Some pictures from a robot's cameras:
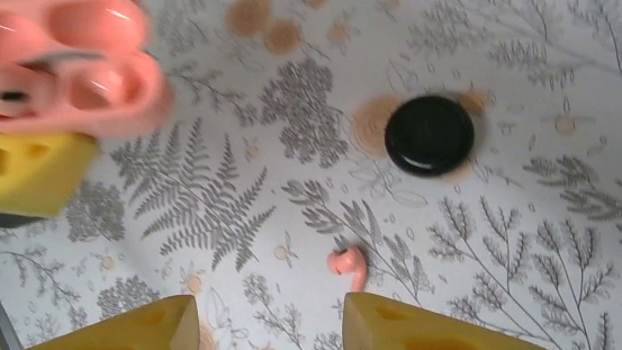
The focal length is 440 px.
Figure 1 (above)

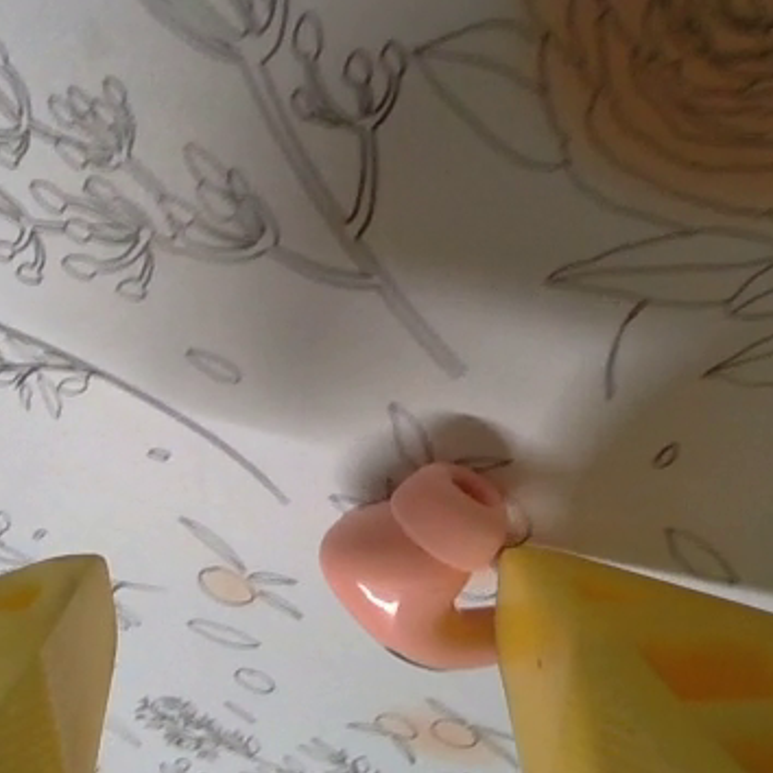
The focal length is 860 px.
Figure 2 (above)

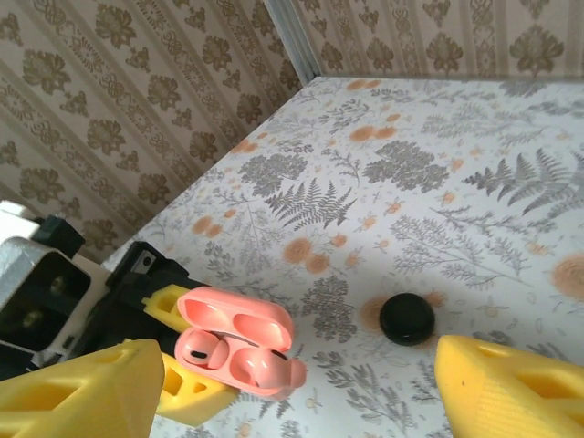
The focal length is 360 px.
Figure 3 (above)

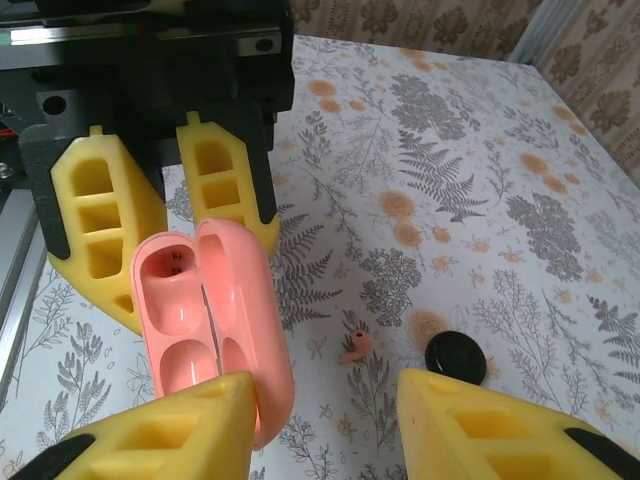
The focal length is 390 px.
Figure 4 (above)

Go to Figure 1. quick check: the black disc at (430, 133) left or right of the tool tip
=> right
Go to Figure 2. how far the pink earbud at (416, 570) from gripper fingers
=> 1.2 cm
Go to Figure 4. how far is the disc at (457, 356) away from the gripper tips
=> 24.2 cm
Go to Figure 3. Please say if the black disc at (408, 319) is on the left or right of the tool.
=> right
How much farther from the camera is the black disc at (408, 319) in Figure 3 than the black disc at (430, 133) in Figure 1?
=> 6.6 cm
